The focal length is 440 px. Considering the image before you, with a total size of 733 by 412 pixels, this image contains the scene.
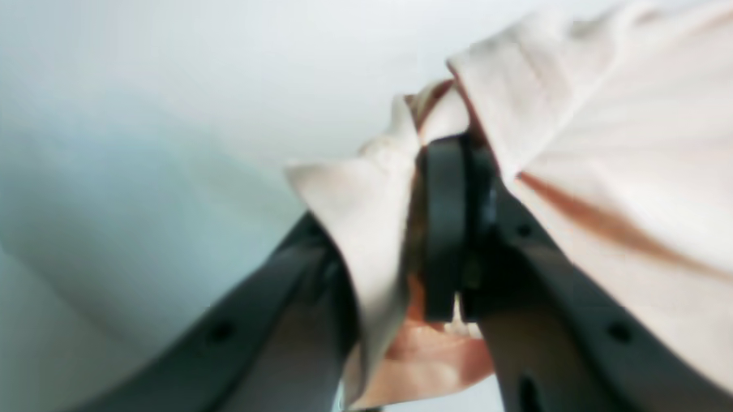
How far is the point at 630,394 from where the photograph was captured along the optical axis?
5.1cm

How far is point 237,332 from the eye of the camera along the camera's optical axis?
69mm

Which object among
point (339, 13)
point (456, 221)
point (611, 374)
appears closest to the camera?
point (611, 374)

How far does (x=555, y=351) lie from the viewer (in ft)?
0.22

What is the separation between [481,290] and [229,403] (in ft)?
0.20

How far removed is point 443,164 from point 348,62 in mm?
413

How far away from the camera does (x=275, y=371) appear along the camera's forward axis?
70 millimetres

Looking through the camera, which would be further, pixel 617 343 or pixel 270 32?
pixel 270 32

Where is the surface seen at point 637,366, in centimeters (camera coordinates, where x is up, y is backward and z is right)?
(-2.2, -5.6, 3.6)

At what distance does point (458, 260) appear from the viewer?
0.10 meters

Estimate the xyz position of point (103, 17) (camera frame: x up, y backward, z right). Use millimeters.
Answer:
(203, -503, -278)

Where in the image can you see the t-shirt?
[709, 176]

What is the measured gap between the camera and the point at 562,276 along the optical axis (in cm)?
7.5

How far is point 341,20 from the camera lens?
18.46 inches

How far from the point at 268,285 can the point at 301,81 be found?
0.45 meters

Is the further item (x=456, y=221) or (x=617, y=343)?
(x=456, y=221)

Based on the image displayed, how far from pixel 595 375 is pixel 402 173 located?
61mm

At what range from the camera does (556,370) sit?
2.65 inches
